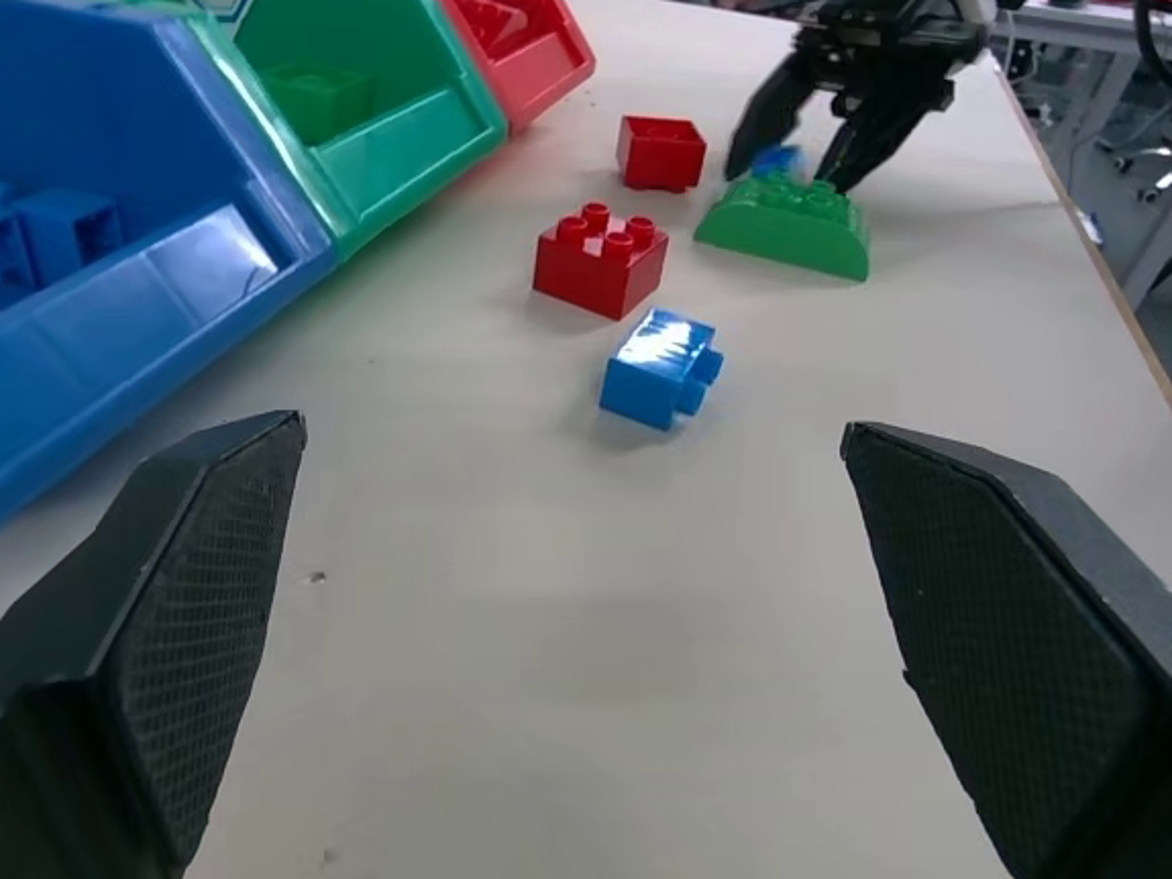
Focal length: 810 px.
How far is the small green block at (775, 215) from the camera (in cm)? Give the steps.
Real size ~ 5.2 cm
Endpoints: (719, 202), (866, 237)
Size in pixels = sqrt((866 - 719)**2 + (237 - 202)**2) = 151 px
Depth = focal length * real size / size in pixels = 810 * 5.2 / 151 = 27.9 cm
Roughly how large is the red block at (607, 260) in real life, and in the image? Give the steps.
Real size ~ 4.1 cm
Endpoints: (541, 239), (659, 278)
Size in pixels = sqrt((659 - 541)**2 + (278 - 239)**2) = 124 px
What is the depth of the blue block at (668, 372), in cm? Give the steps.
Real size ~ 2.5 cm
Endpoints: (616, 352), (707, 387)
Size in pixels = sqrt((707 - 616)**2 + (387 - 352)**2) = 97 px
Depth = focal length * real size / size in pixels = 810 * 2.5 / 97 = 20.9 cm
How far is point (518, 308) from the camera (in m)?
0.242
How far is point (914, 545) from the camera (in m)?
0.087
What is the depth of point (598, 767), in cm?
12.1
